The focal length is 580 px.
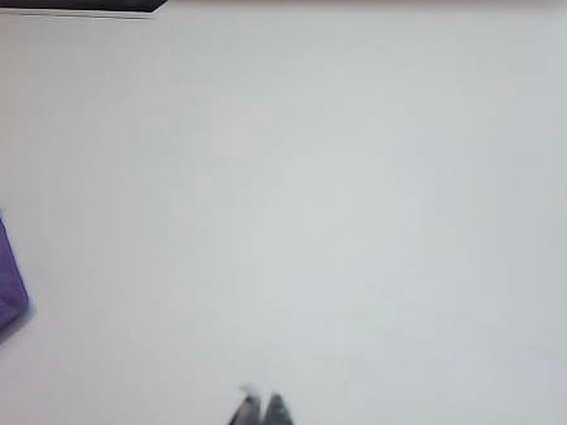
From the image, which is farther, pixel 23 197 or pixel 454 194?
pixel 23 197

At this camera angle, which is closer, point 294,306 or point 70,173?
point 294,306

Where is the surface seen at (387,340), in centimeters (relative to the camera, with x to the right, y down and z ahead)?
(5.0, 6.1, 28.0)

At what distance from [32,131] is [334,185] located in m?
0.280

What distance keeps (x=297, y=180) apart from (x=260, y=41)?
222 mm

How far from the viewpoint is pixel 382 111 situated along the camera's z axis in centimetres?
42.3

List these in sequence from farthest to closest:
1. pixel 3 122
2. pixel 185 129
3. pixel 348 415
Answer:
pixel 3 122 → pixel 185 129 → pixel 348 415

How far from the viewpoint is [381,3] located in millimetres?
564

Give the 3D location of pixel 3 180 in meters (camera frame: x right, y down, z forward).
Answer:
(-0.210, -0.025, 0.453)

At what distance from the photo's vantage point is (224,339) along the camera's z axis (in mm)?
301

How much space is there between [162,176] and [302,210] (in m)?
0.116

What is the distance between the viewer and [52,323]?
333 millimetres

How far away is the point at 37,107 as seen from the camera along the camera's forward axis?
53.2 cm

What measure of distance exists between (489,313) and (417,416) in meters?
0.064

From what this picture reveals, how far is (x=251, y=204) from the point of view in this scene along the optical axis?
37.5 centimetres

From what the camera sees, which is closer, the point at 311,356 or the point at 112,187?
the point at 311,356

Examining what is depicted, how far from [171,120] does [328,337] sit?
256mm

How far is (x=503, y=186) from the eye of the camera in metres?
0.340

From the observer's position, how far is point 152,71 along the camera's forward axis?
543 millimetres

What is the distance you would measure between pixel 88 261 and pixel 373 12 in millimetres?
358

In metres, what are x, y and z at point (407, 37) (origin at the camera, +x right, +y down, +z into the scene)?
(0.110, -0.156, 0.501)

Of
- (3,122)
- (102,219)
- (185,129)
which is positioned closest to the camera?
(102,219)

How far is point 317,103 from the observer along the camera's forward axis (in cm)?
44.8
